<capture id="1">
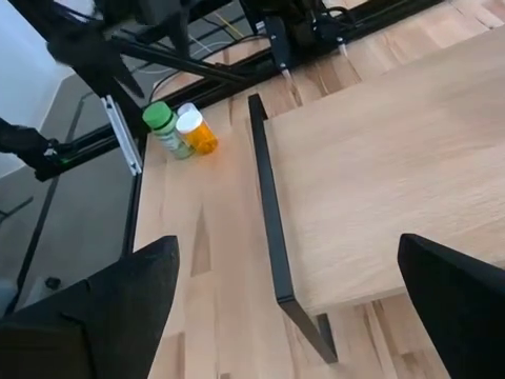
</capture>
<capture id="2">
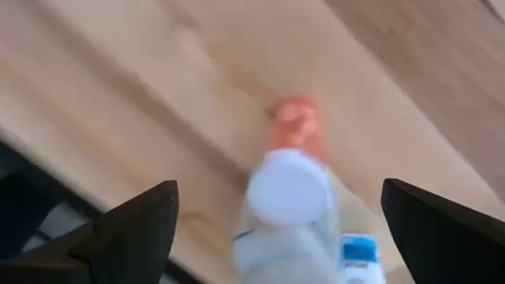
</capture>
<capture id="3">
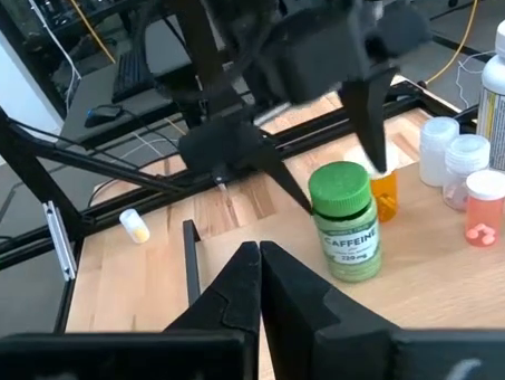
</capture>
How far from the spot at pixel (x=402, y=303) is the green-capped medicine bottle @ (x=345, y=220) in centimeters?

8.3 centimetres

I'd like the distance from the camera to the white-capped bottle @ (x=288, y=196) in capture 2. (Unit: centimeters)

10.3 centimetres

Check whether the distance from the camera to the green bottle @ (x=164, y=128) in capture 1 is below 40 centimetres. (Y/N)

N

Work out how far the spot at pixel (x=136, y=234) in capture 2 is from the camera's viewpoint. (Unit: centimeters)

7.5 centimetres

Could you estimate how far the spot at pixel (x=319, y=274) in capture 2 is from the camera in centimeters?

11.0 centimetres

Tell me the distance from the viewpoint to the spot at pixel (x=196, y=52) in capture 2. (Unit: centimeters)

14.6 centimetres

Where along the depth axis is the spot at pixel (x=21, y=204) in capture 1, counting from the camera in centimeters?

248.2 centimetres

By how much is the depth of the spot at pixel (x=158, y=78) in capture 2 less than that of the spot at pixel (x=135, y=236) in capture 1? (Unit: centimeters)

38.8 centimetres

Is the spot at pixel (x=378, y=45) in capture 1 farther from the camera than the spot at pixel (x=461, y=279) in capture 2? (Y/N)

Y

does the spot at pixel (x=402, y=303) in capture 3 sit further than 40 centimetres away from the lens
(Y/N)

N

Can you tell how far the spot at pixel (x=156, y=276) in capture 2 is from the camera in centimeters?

8.7 centimetres

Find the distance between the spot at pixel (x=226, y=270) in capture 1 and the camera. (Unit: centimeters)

43.7 centimetres

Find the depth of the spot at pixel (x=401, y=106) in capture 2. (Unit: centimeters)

14.5 centimetres

